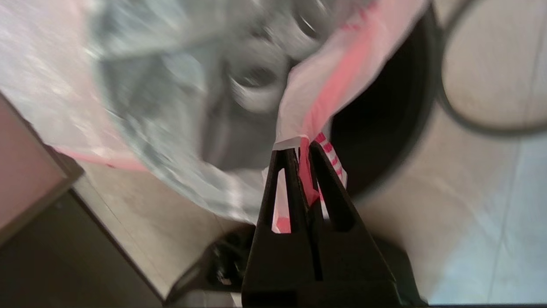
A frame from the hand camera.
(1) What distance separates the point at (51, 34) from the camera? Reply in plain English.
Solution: Around 426mm.
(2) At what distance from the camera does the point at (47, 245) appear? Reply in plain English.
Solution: Estimated at 704mm.
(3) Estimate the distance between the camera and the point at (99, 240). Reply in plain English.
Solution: Maybe 825mm.
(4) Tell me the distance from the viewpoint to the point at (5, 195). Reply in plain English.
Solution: The camera is 541mm from the point at (5, 195).
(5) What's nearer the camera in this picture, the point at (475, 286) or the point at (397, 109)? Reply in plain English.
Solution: The point at (397, 109) is nearer the lens.
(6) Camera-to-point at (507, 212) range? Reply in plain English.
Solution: About 538mm from the camera.
